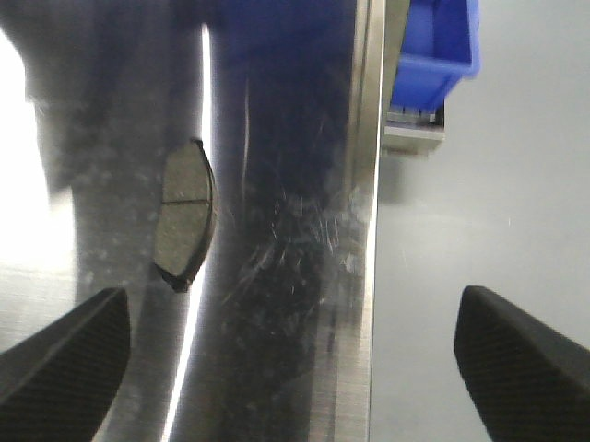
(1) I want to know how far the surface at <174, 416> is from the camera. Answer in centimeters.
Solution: ~25.6 cm.
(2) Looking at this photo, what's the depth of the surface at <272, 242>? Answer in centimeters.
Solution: ~31.8 cm.
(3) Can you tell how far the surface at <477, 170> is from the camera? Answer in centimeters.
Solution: ~120.9 cm.
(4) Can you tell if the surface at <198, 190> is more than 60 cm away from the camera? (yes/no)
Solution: No.
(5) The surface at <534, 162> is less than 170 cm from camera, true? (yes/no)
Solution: Yes.
